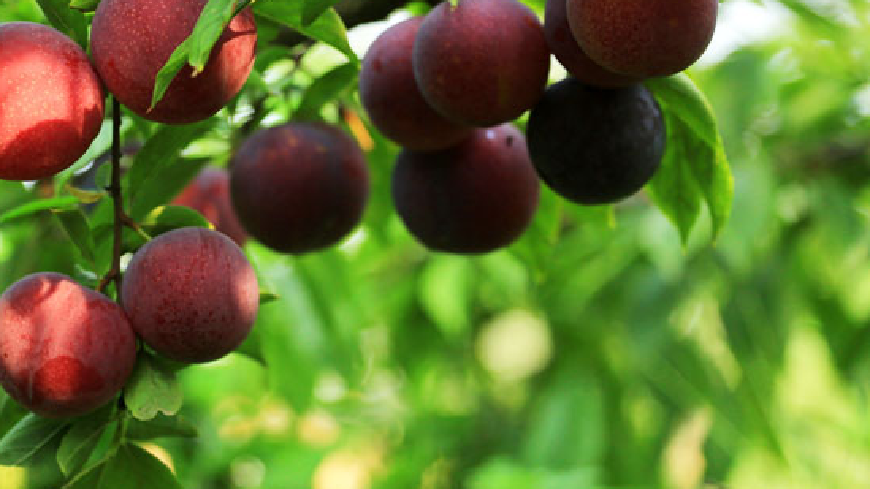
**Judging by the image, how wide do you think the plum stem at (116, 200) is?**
0.1 inches.

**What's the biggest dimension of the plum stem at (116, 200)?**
2.5 inches.

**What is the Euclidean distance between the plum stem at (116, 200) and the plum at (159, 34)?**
3.9 inches.

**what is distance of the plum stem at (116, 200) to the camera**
27.0 inches.

